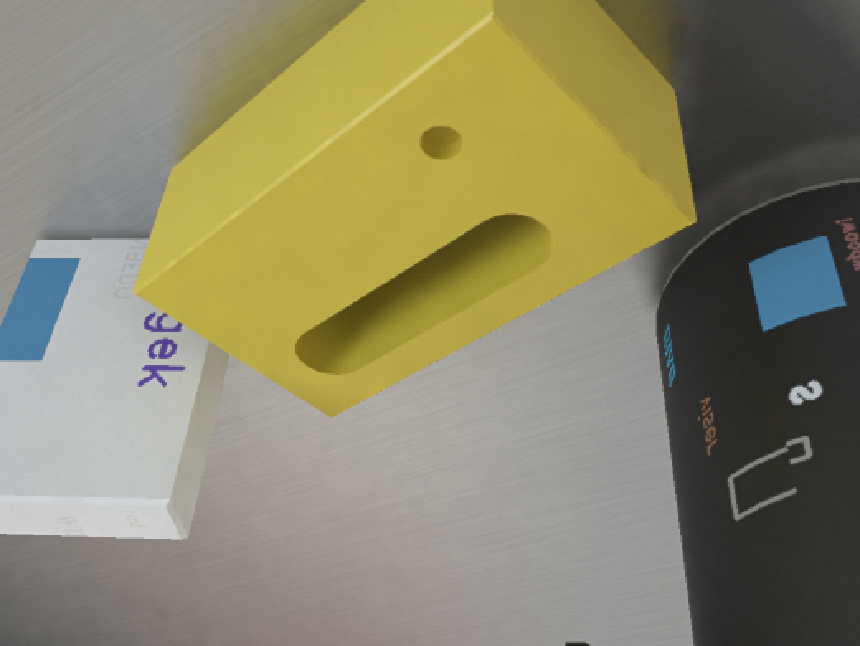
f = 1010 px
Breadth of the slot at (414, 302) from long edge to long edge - 0.5 in
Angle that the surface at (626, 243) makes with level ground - 0 degrees
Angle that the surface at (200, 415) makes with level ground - 90 degrees
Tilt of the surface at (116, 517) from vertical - 90 degrees
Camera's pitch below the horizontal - 41 degrees
